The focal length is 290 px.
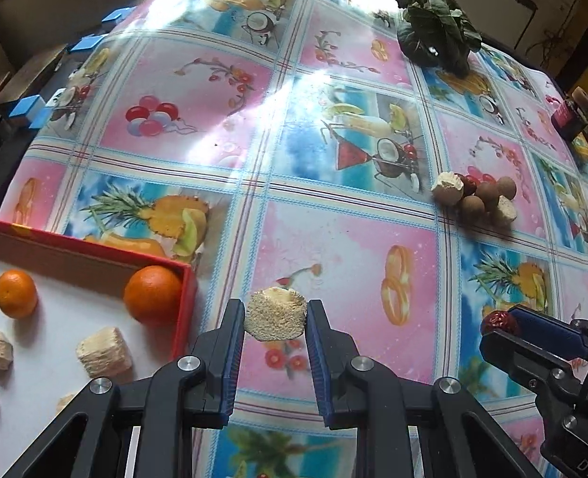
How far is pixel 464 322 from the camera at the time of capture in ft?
0.587

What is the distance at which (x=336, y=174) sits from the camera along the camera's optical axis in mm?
214

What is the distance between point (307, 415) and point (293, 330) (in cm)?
7.4

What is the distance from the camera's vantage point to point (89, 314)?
149 millimetres

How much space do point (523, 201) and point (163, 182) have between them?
0.334 metres

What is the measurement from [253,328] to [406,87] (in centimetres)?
29.1

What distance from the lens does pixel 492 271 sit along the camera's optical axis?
0.647 ft

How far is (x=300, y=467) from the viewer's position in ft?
0.441

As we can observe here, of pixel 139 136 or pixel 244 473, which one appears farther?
pixel 139 136

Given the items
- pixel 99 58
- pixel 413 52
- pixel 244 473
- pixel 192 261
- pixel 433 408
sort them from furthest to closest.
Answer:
pixel 413 52
pixel 99 58
pixel 192 261
pixel 244 473
pixel 433 408

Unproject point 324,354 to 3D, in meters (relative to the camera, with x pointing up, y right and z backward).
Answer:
(-0.036, 0.010, -0.086)

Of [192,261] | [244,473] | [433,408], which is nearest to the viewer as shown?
[433,408]

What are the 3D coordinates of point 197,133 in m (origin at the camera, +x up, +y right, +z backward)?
(0.086, -0.077, -0.219)

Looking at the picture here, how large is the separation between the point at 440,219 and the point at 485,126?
16.8 centimetres

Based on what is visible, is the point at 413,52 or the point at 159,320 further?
the point at 413,52

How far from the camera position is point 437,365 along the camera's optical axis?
166 mm

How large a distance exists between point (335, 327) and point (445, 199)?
5.11 inches

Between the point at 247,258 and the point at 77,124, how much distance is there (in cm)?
19.1

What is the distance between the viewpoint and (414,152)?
0.231m

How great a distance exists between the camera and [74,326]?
0.469 feet

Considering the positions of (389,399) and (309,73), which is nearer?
(389,399)

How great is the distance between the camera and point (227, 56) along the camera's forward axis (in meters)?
0.234

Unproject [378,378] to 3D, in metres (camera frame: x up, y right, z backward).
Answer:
(-0.039, 0.024, -0.074)
